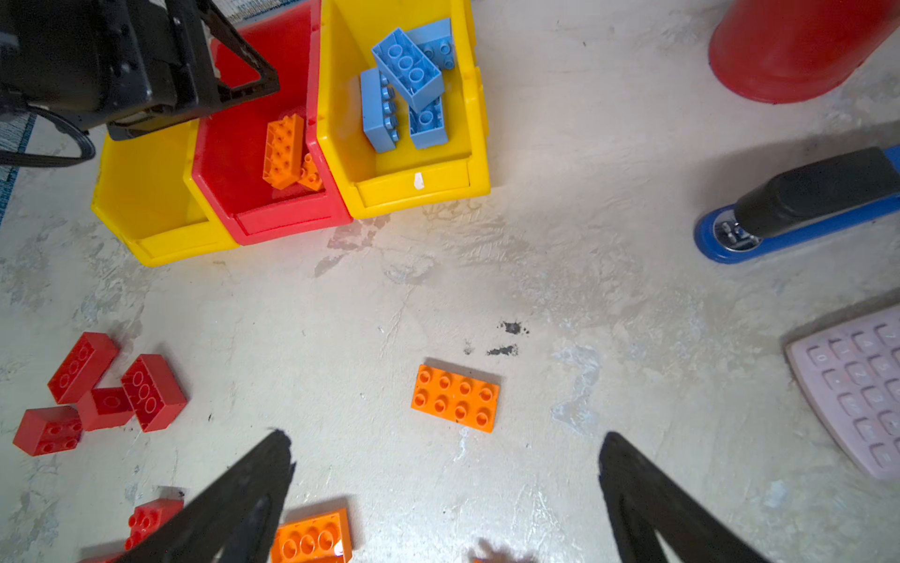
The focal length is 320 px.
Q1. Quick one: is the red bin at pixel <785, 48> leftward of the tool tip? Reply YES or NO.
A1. NO.

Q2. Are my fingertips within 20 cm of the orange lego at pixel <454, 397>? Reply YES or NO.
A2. YES.

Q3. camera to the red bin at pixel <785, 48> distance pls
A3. Close to 20.4 cm.

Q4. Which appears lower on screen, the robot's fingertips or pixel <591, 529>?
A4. In the image, pixel <591, 529> appears lower than the robot's fingertips.

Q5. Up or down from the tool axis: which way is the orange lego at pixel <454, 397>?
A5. For pointing at the orange lego at pixel <454, 397>, the required vertical shift in gripper coordinates is down.

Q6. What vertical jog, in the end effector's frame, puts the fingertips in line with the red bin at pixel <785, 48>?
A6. Looks like 11.9 cm up.

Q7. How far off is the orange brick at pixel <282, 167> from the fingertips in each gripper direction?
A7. 15.4 cm to the left, 3.8 cm up and 26.1 cm forward to get there.

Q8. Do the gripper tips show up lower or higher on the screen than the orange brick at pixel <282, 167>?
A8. In the photo, the gripper tips appear lower than the orange brick at pixel <282, 167>.

